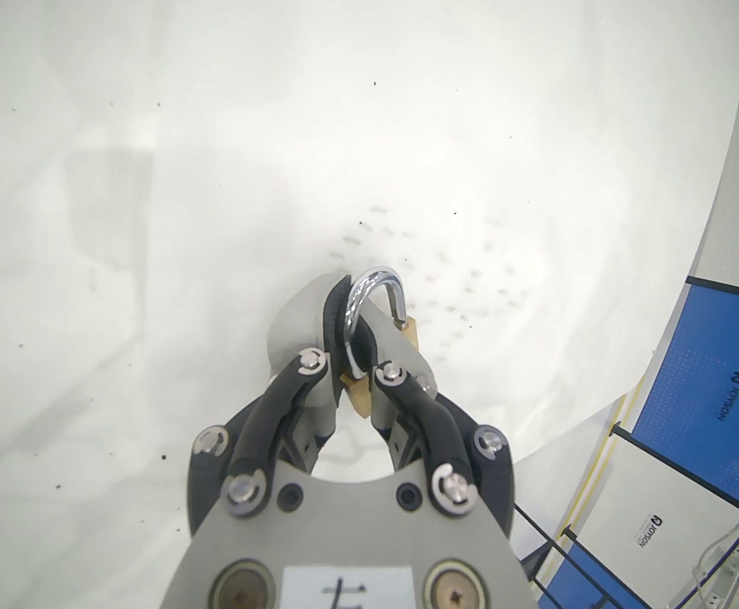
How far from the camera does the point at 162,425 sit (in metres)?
0.119

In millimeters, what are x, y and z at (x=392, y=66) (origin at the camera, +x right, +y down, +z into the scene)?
(9, -95, 108)

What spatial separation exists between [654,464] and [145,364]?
391.2 cm

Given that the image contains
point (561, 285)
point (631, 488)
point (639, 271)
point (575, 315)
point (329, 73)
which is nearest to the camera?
point (329, 73)

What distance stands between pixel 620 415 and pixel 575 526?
1805mm

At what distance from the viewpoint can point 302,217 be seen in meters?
0.113

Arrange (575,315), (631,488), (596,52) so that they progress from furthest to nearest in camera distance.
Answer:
(631,488) → (575,315) → (596,52)

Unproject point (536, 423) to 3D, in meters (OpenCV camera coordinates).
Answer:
(0.181, 0.129, 0.304)

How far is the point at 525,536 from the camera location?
261.6 cm

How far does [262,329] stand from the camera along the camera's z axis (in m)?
0.122

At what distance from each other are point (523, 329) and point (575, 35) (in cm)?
18.2

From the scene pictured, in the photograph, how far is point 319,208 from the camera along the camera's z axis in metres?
0.114

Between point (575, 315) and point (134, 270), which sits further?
point (575, 315)

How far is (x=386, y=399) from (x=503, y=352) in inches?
6.55

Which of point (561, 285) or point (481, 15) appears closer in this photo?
point (481, 15)

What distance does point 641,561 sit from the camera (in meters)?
2.573

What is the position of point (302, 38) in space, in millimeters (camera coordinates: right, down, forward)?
(-23, -92, 91)

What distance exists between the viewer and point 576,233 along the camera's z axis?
20.2cm

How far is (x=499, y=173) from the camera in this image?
0.492 feet

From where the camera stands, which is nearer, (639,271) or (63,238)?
(63,238)

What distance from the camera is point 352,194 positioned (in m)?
0.118

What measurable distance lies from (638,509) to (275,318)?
425.6 centimetres
